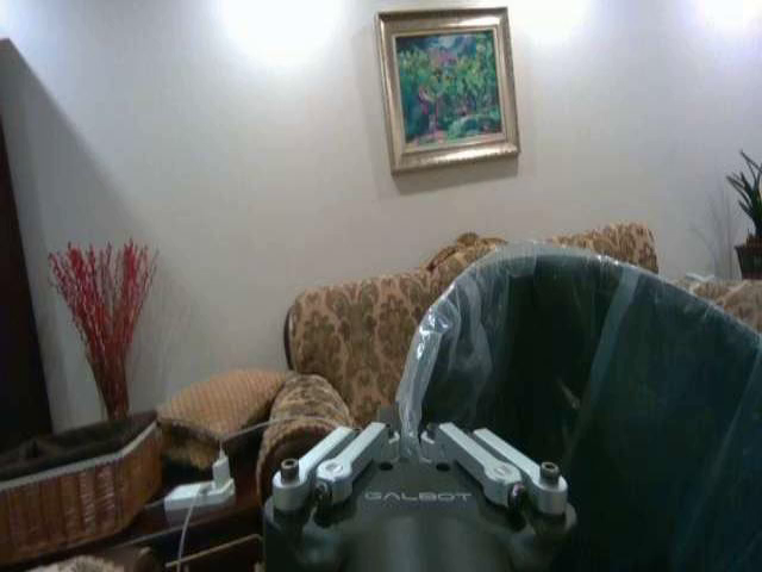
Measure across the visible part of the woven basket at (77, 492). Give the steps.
Actual size ≈ 35.3 cm
Endpoints: (63, 432), (89, 540)
Apparent size = sqrt((89 - 63)^2 + (540 - 432)^2) = 111 px
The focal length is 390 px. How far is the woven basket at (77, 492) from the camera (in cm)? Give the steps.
Distance = focal length * actual size / apparent size = 390 * 35.3 / 111 = 124.0 cm
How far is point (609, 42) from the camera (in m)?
2.46
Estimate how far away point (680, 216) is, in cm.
259.4
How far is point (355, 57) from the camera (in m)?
2.13
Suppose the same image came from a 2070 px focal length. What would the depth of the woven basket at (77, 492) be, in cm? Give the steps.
Distance = focal length * actual size / apparent size = 2070 * 35.3 / 111 = 658.3 cm
